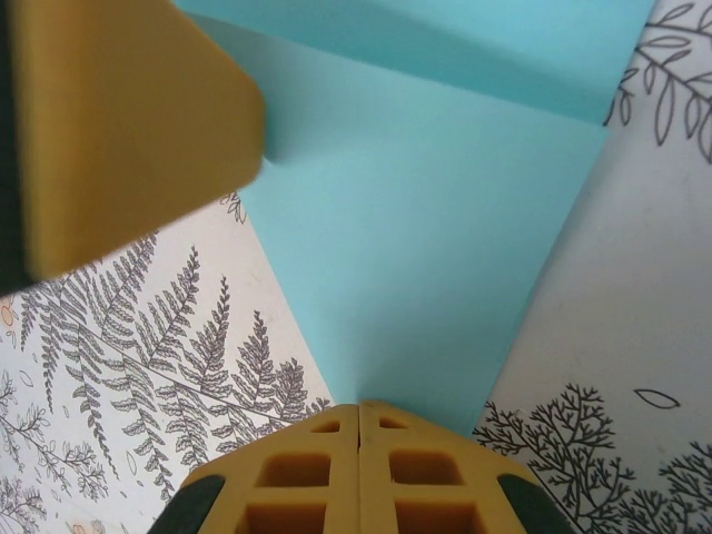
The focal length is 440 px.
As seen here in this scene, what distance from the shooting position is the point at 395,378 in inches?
3.49

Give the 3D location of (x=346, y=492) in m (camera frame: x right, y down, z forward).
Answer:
(-0.001, 0.031, 0.060)

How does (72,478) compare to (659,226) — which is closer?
(659,226)

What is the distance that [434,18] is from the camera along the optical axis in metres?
0.073

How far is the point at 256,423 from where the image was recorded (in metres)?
0.113

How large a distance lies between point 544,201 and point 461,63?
0.088 ft

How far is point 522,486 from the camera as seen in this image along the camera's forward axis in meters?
0.061

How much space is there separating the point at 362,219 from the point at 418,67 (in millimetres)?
29

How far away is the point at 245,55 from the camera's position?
93mm

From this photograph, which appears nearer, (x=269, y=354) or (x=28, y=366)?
(x=269, y=354)

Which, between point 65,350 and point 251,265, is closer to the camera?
point 251,265

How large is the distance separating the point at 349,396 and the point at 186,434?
6.3 cm

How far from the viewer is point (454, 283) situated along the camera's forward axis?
79 millimetres

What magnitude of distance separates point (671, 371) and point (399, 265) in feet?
0.151

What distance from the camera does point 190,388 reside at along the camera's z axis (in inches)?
4.90

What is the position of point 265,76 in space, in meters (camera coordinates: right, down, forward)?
(-0.019, -0.040, 0.092)

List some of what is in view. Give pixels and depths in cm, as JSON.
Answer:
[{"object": "sheet", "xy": [423, 245], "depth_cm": 8.0}]

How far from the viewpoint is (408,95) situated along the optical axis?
7.7 centimetres
